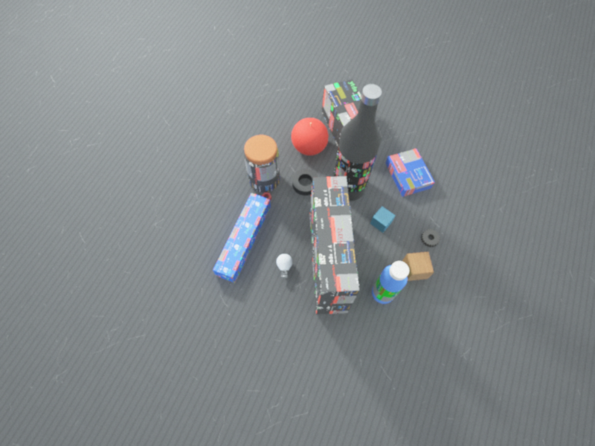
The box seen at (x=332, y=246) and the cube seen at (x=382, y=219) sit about 0.208 metres from each other.
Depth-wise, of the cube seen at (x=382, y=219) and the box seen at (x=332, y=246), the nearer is the box.
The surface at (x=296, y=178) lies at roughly 0.914 metres from the camera.
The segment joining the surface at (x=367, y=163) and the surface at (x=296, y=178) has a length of 0.191 metres.
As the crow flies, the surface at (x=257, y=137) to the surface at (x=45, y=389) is 0.611 metres.
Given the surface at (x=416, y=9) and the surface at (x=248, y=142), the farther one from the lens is the surface at (x=416, y=9).
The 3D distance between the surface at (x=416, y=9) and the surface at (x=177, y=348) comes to 1.107 metres.
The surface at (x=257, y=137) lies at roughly 0.830 metres from the camera.
